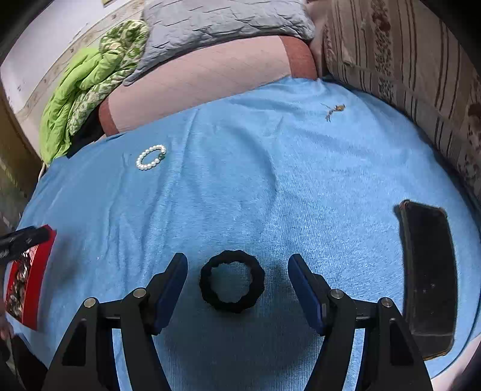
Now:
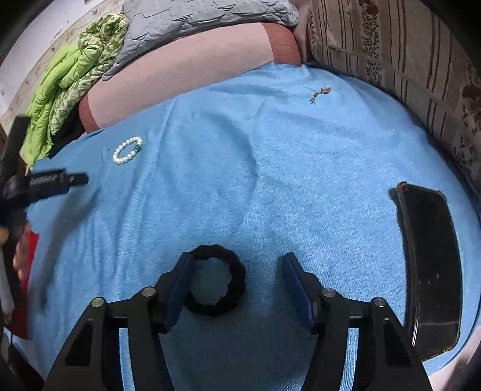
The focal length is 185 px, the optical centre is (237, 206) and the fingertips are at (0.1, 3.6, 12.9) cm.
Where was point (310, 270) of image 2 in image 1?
[319, 273]
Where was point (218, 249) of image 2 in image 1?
[240, 254]
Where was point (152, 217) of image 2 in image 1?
[178, 223]
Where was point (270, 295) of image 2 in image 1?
[284, 296]
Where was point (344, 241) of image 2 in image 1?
[350, 251]
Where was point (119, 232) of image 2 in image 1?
[145, 235]
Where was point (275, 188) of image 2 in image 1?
[292, 202]
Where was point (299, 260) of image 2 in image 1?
[311, 265]
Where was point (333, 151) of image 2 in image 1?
[345, 169]
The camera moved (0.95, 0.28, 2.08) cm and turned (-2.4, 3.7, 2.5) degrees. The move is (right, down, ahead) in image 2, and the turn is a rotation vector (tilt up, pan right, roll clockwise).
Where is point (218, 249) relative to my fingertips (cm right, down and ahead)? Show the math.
Match in image 1: (240, 254)
Lens distortion: too large to triangulate
Depth by eye ≈ 14.1 cm
Right of the camera = (x − centre x) × depth / focal length = (218 − 237) × 14.1 / 185 = -1.4 cm
Down from the camera = (y − centre y) × depth / focal length = (249 − 206) × 14.1 / 185 = 3.3 cm
From the fingertips = (right, down, depth) − fingertips = (-1.4, 3.3, 14.1) − (0.1, 3.6, 12.9) = (-1.5, -0.3, 1.2) cm
Between the fingers? maybe
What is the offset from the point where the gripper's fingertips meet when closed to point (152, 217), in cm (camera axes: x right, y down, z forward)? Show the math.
Match in image 1: (178, 223)
Lens distortion: too large to triangulate
Depth by eye ≈ 18.0 cm
Right of the camera ≈ -8.9 cm
Down from the camera ≈ 1.1 cm
From the fingertips = (right, down, depth) − fingertips = (-8.9, 1.1, 18.0) − (0.1, 3.6, 12.9) = (-9.0, -2.5, 5.1) cm
Between the fingers? no
